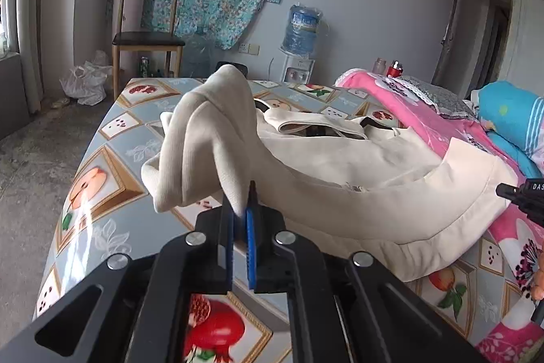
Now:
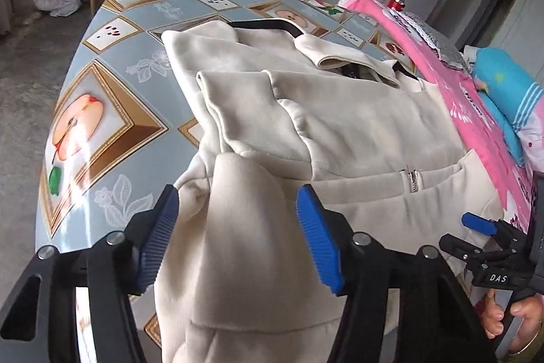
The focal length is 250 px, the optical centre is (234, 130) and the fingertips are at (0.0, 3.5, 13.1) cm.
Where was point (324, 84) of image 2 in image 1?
[279, 144]
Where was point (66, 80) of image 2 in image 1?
[83, 158]
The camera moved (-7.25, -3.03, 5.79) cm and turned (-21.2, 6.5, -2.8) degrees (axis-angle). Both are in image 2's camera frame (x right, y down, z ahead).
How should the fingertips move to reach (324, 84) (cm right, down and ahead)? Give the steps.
Match in image 1: (279, 144)
Lens distortion: small
Without the rotation = (279, 144) rotated by (21.2, -6.5, 2.8) degrees = (253, 51)
Disparity in x = 253 - 324 = -71 px
Pixels from centre = 253 - 234 = 19 px
Depth = (focal length × move right - pixels from centre × move ahead) / disparity = (250 × (-7.25) - 19 × 5.79) / (-71) = (-1812.5 - 110.01) / (-71) = -1922.51 / (-71) = 27.1 cm
Right of the camera ≈ 10.3 cm
Down from the camera ≈ -5.2 cm
Offset = (right, down, depth) - fingertips = (10.3, -5.2, 27.1) - (0.0, 3.5, 13.1) = (10.3, -8.7, 14.0) cm
Between the fingers? no
